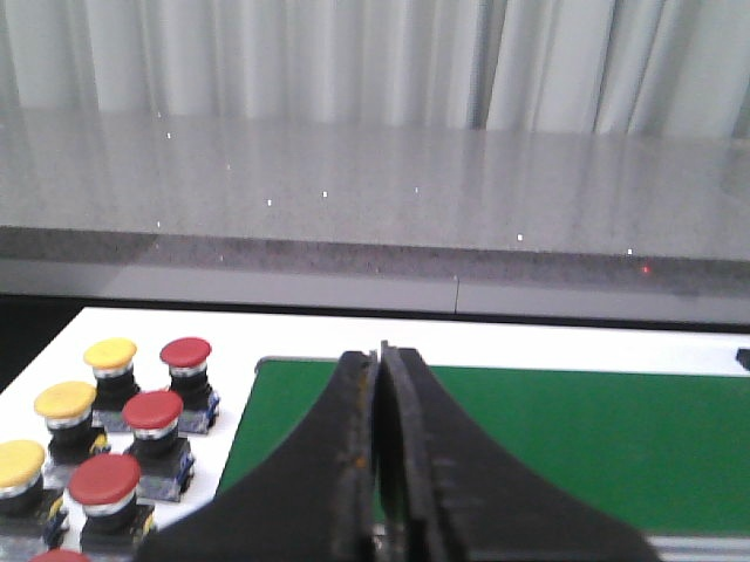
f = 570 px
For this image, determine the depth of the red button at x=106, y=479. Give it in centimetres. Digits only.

32.7

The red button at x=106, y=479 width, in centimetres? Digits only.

3.6

